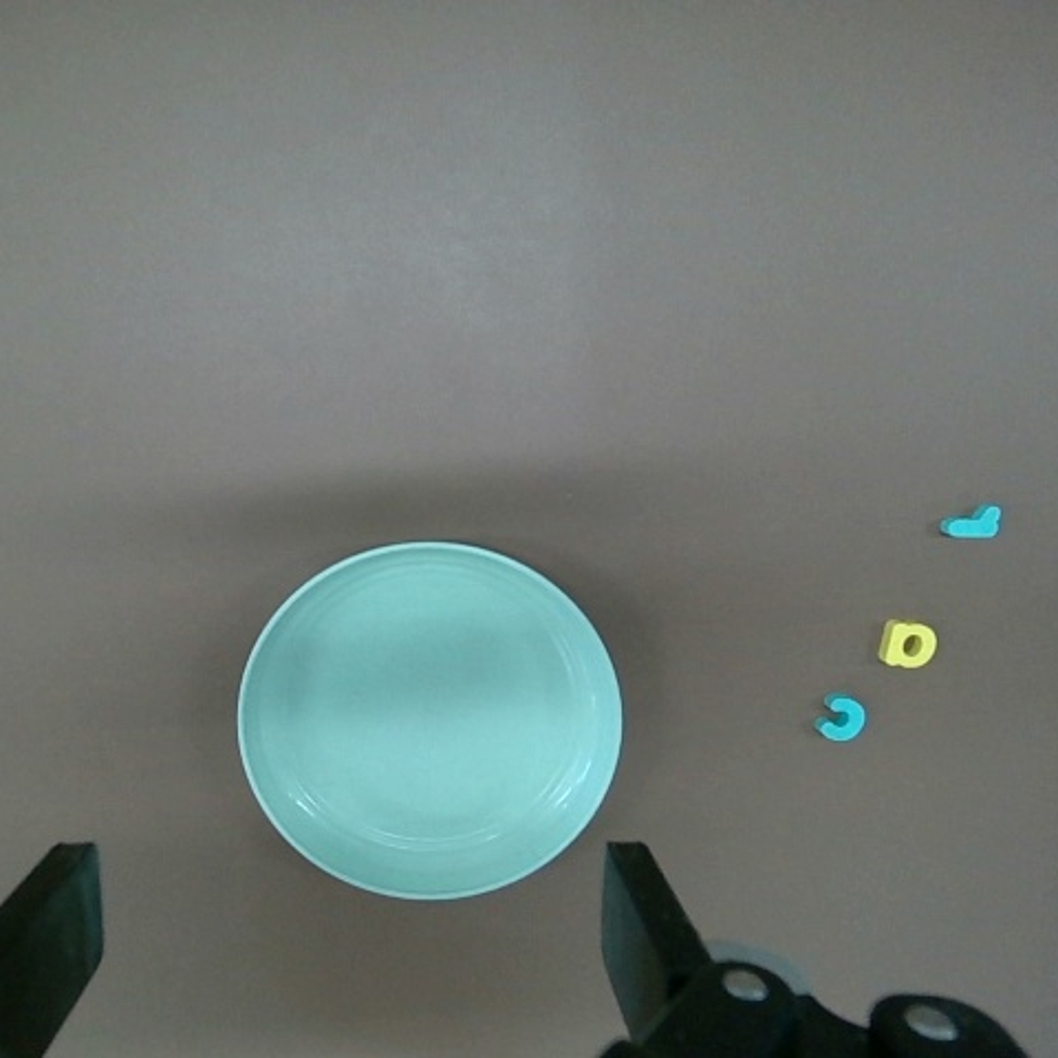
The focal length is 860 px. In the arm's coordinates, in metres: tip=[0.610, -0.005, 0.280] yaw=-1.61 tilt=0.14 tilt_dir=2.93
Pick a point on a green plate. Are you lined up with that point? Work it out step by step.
Green plate: at (428, 719)
Where the gripper would land: (399, 544)
Offset right in the picture ≈ 0.012 m
Offset up in the picture ≈ -0.102 m
Picture right, in the arm's axes = (cos(yaw), sin(yaw)) = (cos(-1.61), sin(-1.61)) = (-0.039, -0.999)
Picture up, in the arm's axes = (-sin(yaw), cos(yaw)) = (0.999, -0.039)
Move = offset right × picture right + offset up × picture up = 0.012 × (-0.039, -0.999) + (-0.102) × (0.999, -0.039) = (-0.102, -0.008) m
Target = tip + move = (0.610, -0.005) + (-0.102, -0.008) = (0.508, -0.013) m
Distance to move = √((-0.102)² + (-0.008)²) = 0.102 m
Lined up (within 0.02 m)? 0.102 ≥ 0.02, so no
